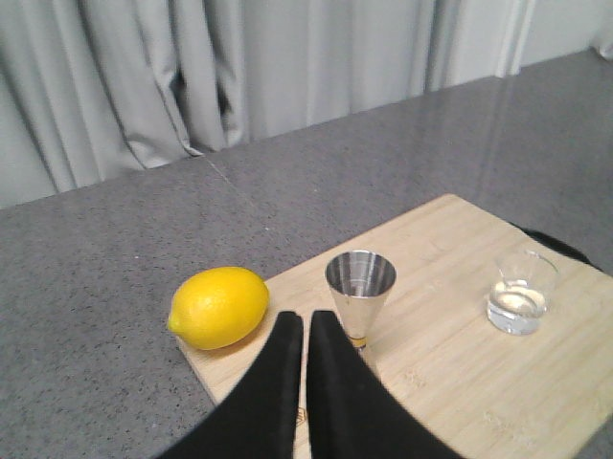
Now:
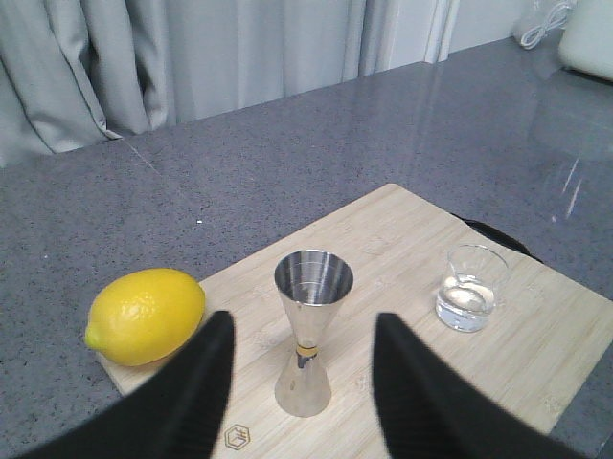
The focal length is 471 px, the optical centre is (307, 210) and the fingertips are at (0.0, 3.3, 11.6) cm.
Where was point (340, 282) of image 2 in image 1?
[384, 279]
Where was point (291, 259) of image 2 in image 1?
[341, 259]
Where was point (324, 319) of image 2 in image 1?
[370, 311]
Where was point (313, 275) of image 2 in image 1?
[361, 273]
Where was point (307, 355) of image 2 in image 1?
[357, 345]
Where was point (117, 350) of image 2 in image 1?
[194, 335]
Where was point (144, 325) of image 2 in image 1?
[216, 314]
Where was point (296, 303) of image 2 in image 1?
[344, 296]
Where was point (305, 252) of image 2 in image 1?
[353, 253]
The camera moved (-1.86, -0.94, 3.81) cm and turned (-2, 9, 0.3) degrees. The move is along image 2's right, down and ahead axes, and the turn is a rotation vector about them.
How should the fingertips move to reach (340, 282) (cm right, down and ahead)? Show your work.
Same point in image 1: (384, 279)
Lens distortion: small
Corrected for the turn = (384, 279) rotated by (2, -9, -0.3) degrees = (309, 261)
Parallax in x = 309 - 340 = -31 px
Pixels from centre = 309 - 307 = 2 px
Depth = (focal length * move right - pixels from centre * move ahead) / parallax = (471 * (-1.86) - 2 * 3.81) / (-31) = (-876.06 - 7.62) / (-31) = -883.68 / (-31) = 28.5 cm
Right of the camera = (x - centre x) * depth / focal length = (340 - 307) * 28.5 / 471 = 2.0 cm
Down from the camera = (y - centre y) * depth / focal length = (282 - 210) * 28.5 / 471 = 4.4 cm
Offset = (right, down, depth) - fingertips = (2.0, 4.4, 28.5) - (0.0, 3.3, 11.6) = (2.0, 1.1, 16.9) cm
If I closed now, would that point be between the fingertips? no
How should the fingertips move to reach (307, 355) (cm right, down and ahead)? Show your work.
Same point in image 1: (357, 345)
Lens distortion: small
Corrected for the turn = (357, 345) rotated by (2, -9, -0.3) degrees = (283, 327)
Parallax in y = 327 - 355 = -28 px
Pixels from centre = 327 - 210 = 117 px
Depth = (focal length * move down - pixels from centre * move ahead) / parallax = (471 * (-0.94) - 117 * 3.81) / (-28) = (-442.74 - 445.77) / (-28) = -888.51 / (-28) = 31.7 cm
Right of the camera = (x - centre x) * depth / focal length = (307 - 307) * 31.7 / 471 = 0.0 cm
Down from the camera = (y - centre y) * depth / focal length = (355 - 210) * 31.7 / 471 = 9.8 cm
Offset = (right, down, depth) - fingertips = (0.0, 9.8, 31.7) - (0.0, 3.3, 11.6) = (0.0, 6.5, 20.1) cm
If I closed now, would that point be between the fingertips? no
